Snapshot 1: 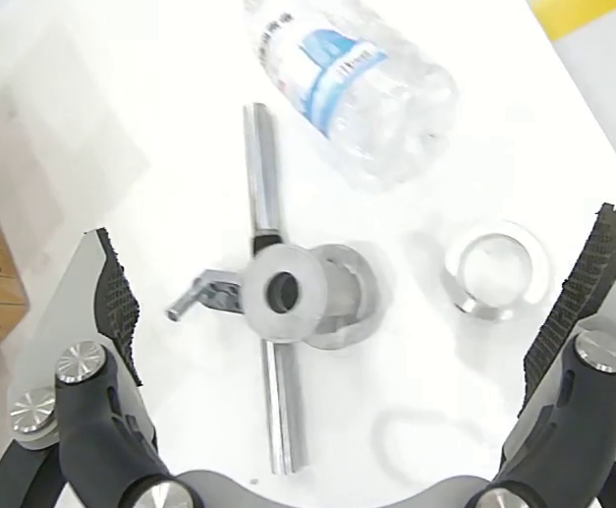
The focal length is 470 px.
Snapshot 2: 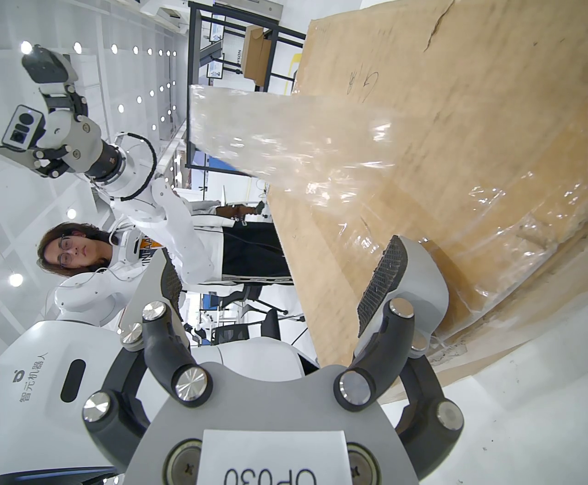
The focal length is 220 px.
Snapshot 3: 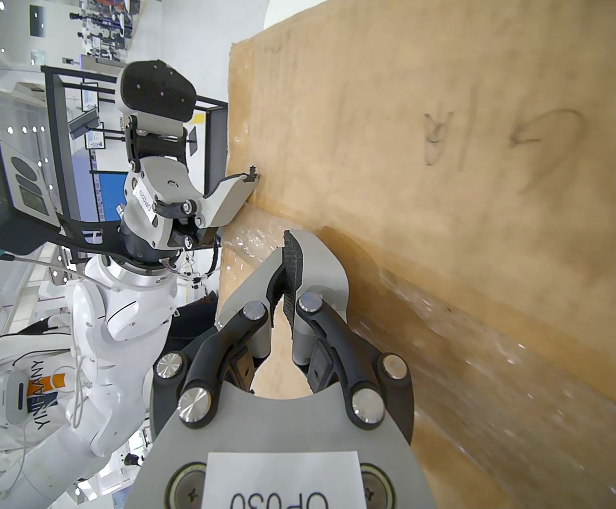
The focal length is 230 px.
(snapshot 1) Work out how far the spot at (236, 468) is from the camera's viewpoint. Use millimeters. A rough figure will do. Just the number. 319
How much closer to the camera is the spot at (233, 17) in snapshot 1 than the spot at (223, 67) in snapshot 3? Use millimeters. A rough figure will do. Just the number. 1429
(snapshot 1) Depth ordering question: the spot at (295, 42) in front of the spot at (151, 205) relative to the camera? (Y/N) Y
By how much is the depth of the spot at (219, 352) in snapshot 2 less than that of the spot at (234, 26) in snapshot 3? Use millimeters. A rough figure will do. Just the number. 1082
